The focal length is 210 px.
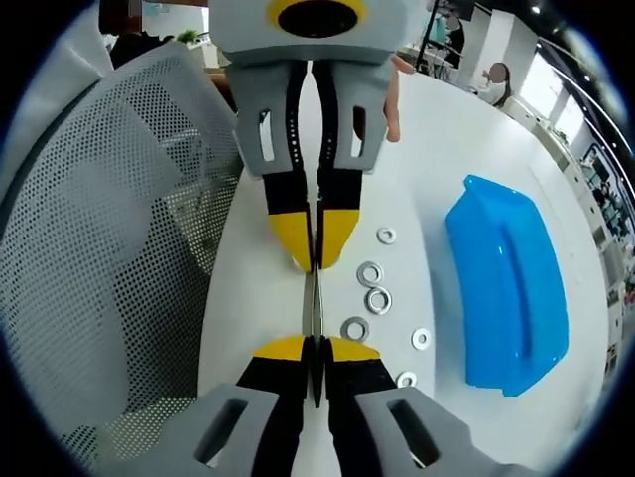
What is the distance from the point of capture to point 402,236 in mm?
164

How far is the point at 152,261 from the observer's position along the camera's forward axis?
13.9cm

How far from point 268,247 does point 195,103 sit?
166mm

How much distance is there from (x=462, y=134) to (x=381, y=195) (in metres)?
0.27

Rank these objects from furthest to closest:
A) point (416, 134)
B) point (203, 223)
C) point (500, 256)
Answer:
point (416, 134)
point (203, 223)
point (500, 256)

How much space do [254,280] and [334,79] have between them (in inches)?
5.16

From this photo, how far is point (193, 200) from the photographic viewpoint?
0.578 ft

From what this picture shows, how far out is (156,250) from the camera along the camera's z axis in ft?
0.47

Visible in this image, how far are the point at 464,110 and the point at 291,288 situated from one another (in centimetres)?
57.0

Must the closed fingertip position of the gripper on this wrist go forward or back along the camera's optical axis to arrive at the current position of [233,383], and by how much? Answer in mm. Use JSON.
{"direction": "back", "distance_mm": 21}

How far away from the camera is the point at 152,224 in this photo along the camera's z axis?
14.0cm

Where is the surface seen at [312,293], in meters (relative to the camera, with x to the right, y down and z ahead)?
(-0.005, 0.033, 0.137)

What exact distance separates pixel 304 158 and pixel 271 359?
182mm

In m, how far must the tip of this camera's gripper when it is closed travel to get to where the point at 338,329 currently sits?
0.01

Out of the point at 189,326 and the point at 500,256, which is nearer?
the point at 500,256

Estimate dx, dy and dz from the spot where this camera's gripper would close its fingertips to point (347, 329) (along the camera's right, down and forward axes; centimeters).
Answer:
(1.4, -0.6, 0.1)

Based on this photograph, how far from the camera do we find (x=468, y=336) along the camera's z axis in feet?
0.39

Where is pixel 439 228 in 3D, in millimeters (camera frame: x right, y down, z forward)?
(110, -14, 171)

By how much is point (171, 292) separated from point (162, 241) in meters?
0.04

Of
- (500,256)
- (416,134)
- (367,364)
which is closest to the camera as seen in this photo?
(367,364)

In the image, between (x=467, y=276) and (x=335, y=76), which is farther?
(x=467, y=276)

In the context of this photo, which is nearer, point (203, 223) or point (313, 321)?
point (313, 321)

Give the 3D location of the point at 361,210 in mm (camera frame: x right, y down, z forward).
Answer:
(35, -28, 173)

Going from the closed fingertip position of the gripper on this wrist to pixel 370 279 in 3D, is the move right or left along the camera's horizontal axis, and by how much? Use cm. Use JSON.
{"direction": "right", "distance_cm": 3.2}

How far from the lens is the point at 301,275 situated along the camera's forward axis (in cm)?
14.3

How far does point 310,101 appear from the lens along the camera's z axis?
0.27 metres

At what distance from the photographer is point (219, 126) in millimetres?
181
